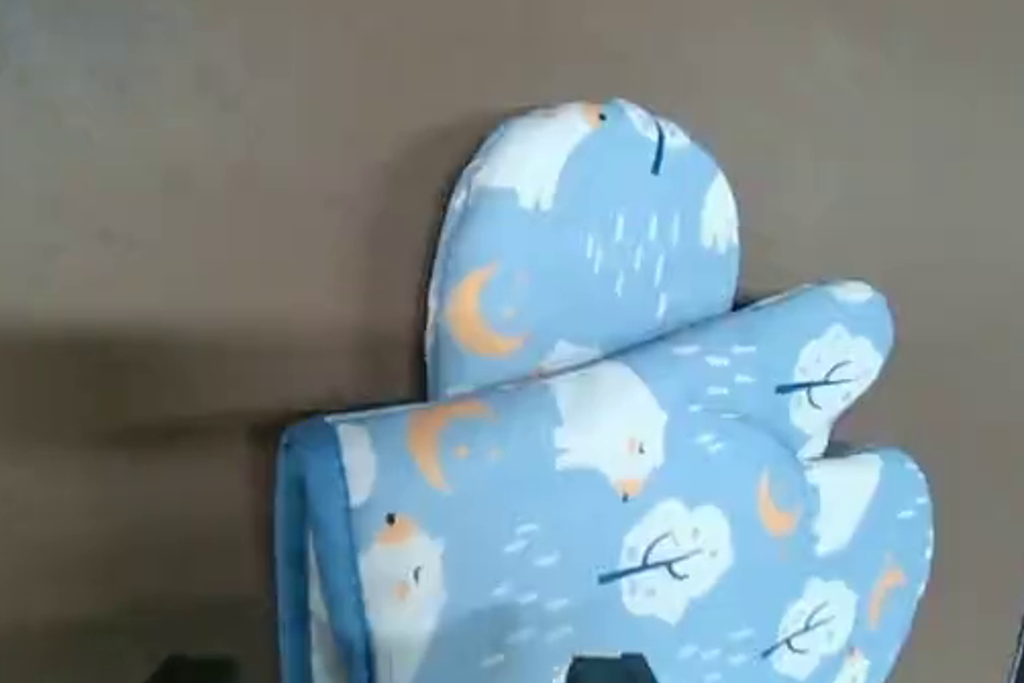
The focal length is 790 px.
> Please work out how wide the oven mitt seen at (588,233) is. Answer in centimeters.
Measured across, the oven mitt seen at (588,233) comes to 6.8 centimeters.
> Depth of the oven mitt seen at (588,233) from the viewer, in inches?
From the viewpoint of this photo, the oven mitt seen at (588,233) is 8.5 inches away.
